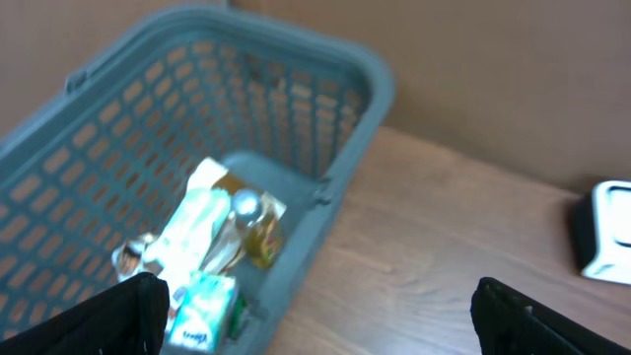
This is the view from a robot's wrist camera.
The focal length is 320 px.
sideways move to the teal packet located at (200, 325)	Left: 12 centimetres.
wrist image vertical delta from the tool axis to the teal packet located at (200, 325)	Down: 20 centimetres.
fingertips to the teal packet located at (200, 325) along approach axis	15 centimetres.
